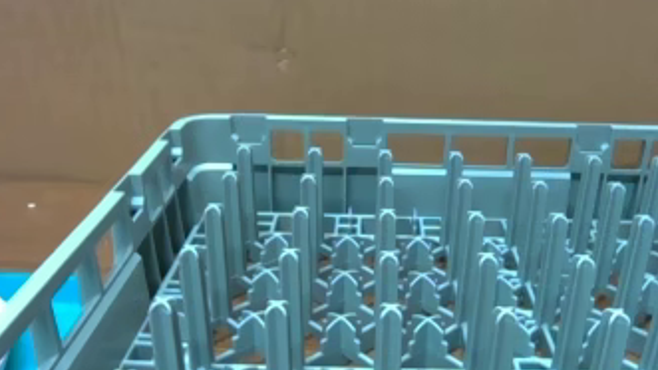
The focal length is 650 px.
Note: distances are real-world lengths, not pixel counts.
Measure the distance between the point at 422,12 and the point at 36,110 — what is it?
15.11 inches

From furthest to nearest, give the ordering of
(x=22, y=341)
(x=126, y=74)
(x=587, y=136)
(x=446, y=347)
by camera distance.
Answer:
1. (x=126, y=74)
2. (x=587, y=136)
3. (x=446, y=347)
4. (x=22, y=341)

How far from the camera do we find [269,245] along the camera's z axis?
1.641 ft

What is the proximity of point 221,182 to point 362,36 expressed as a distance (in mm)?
181

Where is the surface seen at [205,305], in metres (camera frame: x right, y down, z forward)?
(-0.070, 0.069, 0.372)

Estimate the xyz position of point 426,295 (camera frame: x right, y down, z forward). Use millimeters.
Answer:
(69, 77, 443)

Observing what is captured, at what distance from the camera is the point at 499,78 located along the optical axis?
575 mm

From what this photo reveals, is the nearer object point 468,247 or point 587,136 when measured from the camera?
point 468,247

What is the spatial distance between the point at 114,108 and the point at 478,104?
346 mm

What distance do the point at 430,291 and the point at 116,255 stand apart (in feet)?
0.669

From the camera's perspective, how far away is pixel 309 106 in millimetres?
611

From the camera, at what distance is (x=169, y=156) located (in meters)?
0.492

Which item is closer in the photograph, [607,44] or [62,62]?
[607,44]

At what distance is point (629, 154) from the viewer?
51.8 centimetres

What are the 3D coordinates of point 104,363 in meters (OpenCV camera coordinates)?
(-0.120, 0.096, 0.352)

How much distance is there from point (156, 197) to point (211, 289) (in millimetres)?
77

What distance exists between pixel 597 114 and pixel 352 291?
11.54 inches

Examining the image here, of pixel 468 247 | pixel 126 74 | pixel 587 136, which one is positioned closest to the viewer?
pixel 468 247

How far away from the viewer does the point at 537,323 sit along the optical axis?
414mm

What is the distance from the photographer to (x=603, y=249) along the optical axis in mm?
459

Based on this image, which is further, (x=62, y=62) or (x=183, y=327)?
(x=62, y=62)

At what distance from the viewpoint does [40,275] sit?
304mm

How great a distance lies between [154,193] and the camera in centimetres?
45.2
